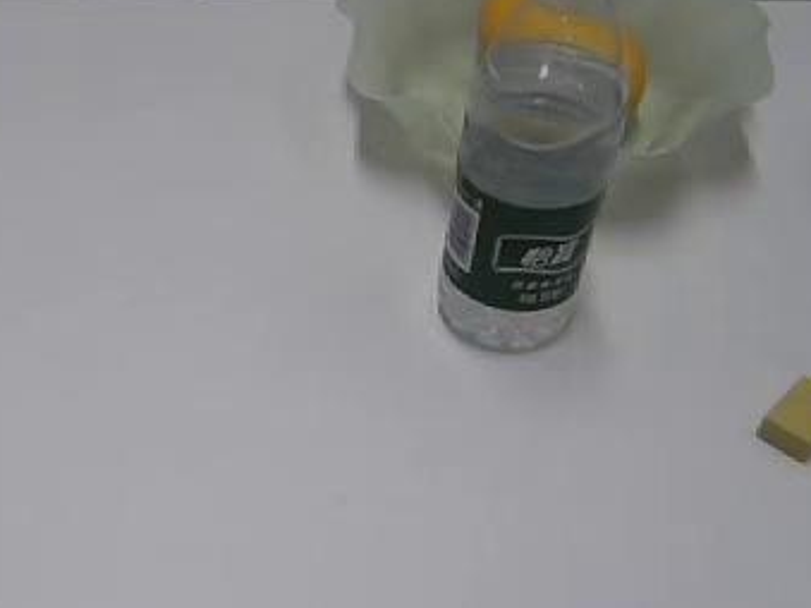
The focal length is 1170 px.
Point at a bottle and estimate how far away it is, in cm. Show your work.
Pixel: (539, 144)
Edge pixels: (467, 112), (619, 144)
Apparent size = √((619 - 467)² + (144 - 112)²) = 155 px
Actual size ≈ 5.7 cm
Depth = focal length · actual size / apparent size = 1170 · 5.7 / 155 = 43.0 cm
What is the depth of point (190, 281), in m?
0.527
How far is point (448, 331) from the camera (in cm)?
50.9
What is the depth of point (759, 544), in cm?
43.6
